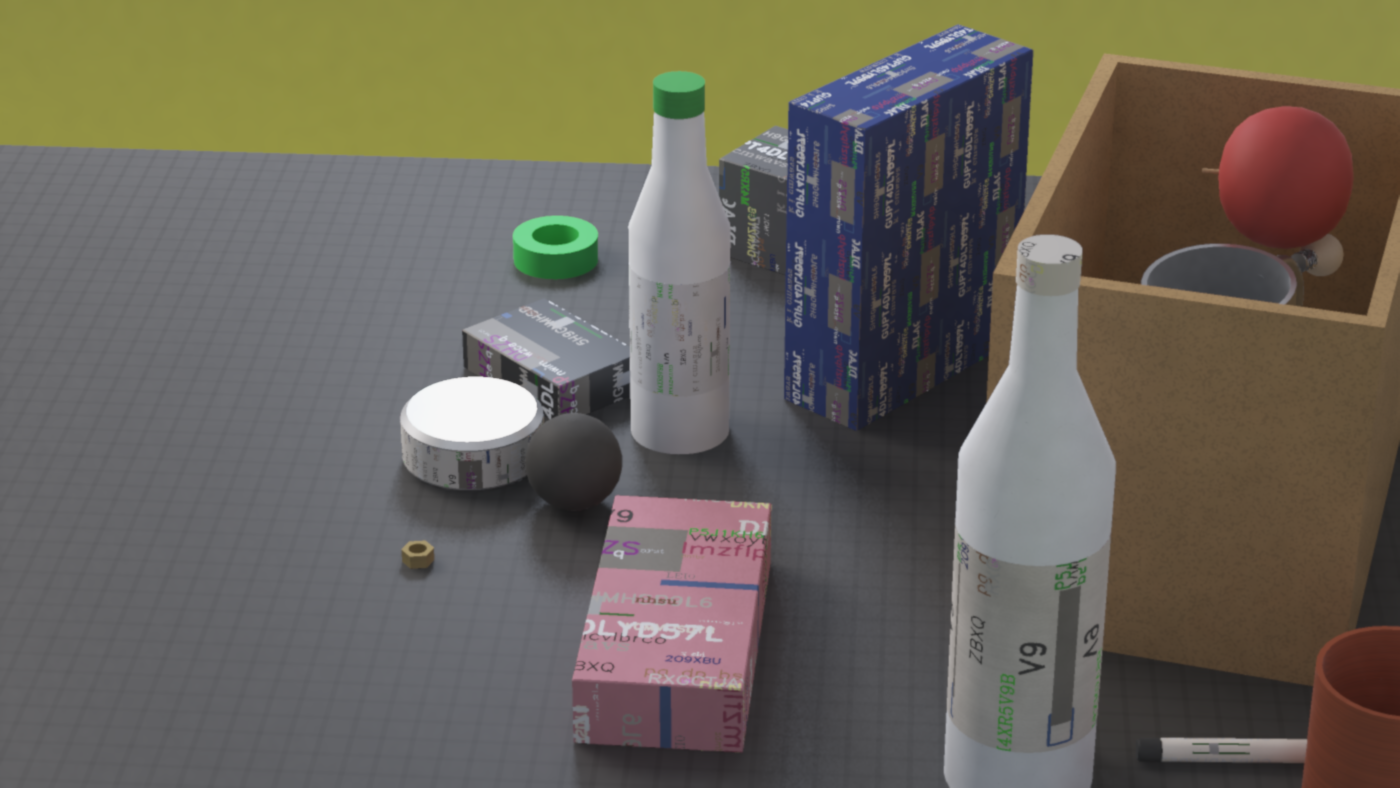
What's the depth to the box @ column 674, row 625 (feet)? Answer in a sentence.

Seen from the camera, the box @ column 674, row 625 lies at a depth of 5.5 ft.

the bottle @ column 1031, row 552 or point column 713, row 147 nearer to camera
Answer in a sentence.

Of the bottle @ column 1031, row 552 and point column 713, row 147, nearest the camera position is the bottle @ column 1031, row 552.

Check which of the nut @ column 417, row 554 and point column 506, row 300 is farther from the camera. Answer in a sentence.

When the nut @ column 417, row 554 and point column 506, row 300 are compared by camera distance, the farther is point column 506, row 300.

